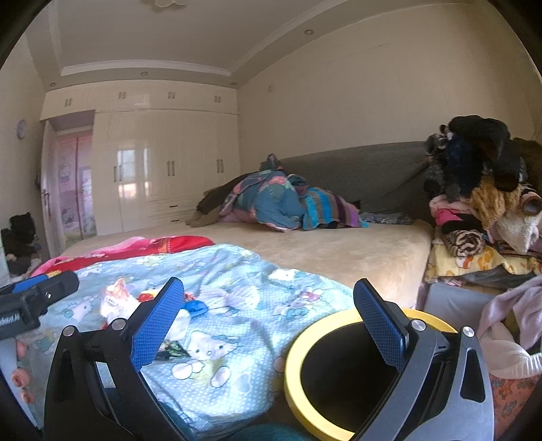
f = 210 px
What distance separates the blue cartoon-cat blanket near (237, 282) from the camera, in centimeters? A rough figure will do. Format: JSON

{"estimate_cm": 50}

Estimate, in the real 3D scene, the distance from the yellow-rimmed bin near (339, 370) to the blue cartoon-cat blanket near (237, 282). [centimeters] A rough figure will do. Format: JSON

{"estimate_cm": 33}

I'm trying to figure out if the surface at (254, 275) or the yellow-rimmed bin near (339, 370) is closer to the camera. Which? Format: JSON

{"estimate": "yellow-rimmed bin near (339, 370)"}

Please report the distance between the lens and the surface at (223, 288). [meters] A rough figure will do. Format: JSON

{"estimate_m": 0.47}

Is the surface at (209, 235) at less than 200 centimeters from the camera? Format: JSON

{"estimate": true}

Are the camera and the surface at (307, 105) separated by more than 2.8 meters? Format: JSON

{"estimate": false}

